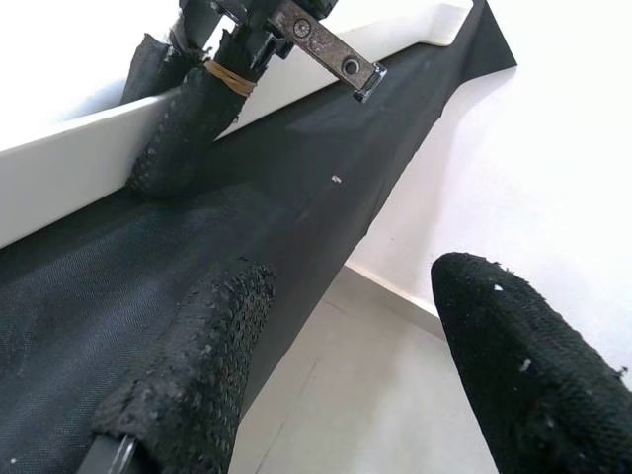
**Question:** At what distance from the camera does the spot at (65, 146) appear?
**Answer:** It's 5.0 in away.

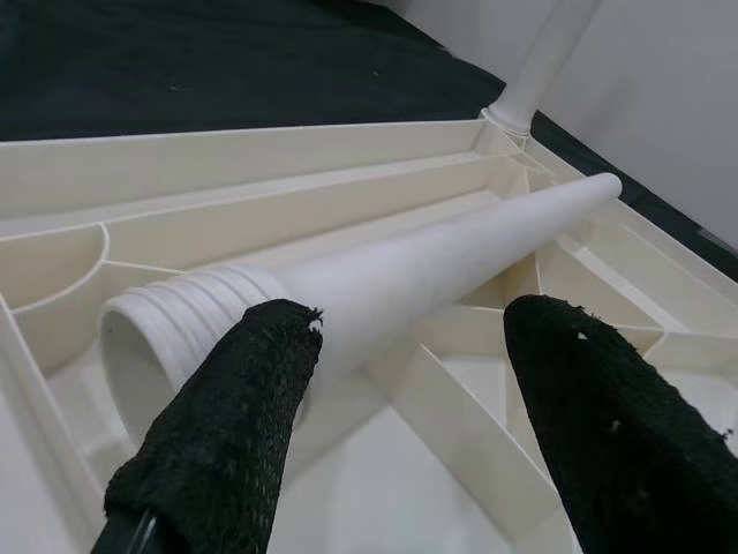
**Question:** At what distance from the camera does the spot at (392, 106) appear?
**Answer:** It's 17.4 in away.

